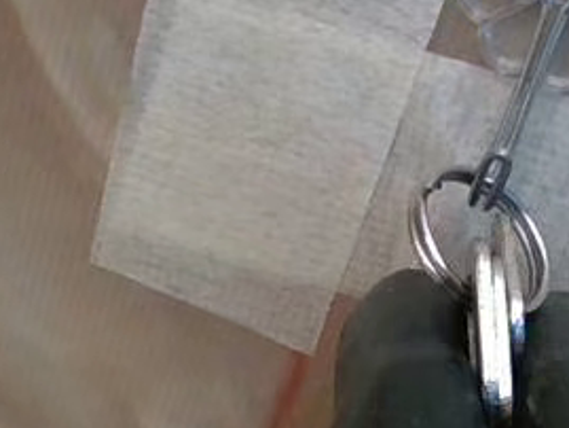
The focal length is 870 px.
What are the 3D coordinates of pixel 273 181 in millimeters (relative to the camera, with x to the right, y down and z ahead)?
(-1, -4, 108)

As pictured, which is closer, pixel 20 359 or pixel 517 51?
pixel 517 51

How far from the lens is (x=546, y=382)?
0.08 meters

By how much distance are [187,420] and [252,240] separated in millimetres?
32

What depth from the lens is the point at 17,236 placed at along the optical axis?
12.1 cm

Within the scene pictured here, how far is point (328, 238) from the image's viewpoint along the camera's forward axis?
0.358 feet

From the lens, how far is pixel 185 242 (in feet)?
0.38

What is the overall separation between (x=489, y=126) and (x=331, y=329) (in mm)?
35

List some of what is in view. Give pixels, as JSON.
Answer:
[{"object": "key ring", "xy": [485, 265]}]

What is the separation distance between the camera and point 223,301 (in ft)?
0.38

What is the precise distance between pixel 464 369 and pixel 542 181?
0.03 metres

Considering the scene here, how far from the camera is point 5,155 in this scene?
0.384 feet

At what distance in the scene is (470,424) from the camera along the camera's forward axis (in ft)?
0.24

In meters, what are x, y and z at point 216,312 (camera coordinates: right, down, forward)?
(-0.009, 0.013, 0.118)

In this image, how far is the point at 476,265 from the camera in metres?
0.10

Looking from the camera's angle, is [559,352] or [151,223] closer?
[559,352]

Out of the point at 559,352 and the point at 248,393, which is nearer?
the point at 559,352
